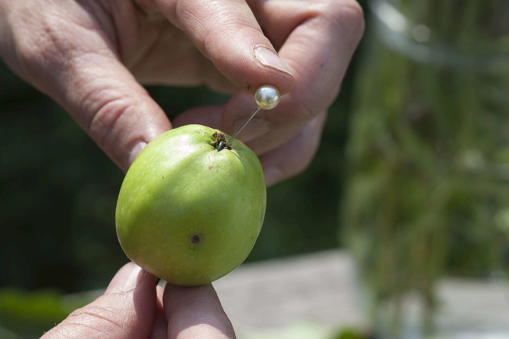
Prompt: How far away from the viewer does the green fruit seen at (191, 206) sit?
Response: 277 mm

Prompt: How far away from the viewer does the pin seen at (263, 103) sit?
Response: 285 mm

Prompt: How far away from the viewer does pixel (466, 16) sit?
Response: 407 mm

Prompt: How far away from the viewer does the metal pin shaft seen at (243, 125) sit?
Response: 292 mm

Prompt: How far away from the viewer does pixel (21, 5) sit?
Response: 345 mm

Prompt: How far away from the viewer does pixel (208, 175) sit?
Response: 278 mm

